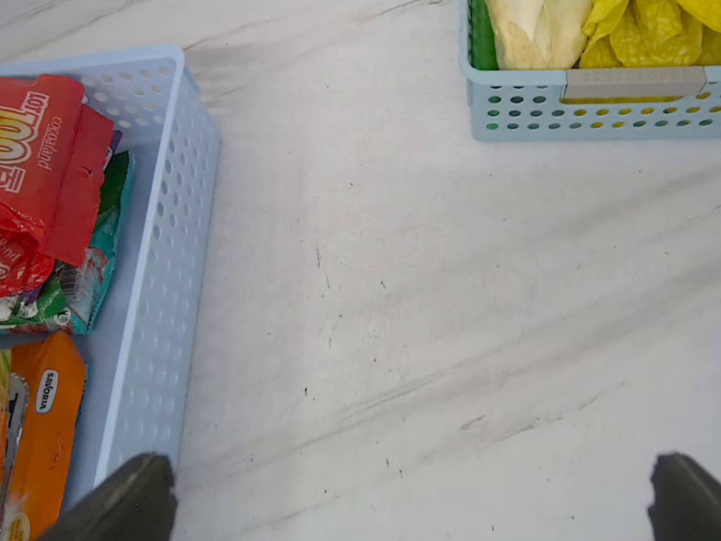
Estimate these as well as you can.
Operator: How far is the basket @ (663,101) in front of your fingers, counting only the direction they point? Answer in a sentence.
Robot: In the gripper's forward direction, the gap from the tips to the basket @ (663,101) measures 25.3 centimeters.
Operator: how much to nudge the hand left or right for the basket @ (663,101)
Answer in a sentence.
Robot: I need to move sideways to line up with the basket @ (663,101), and the move is 16.2 centimeters right.
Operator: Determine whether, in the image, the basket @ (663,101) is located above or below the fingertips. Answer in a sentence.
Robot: In the image, the basket @ (663,101) is above the fingertips.
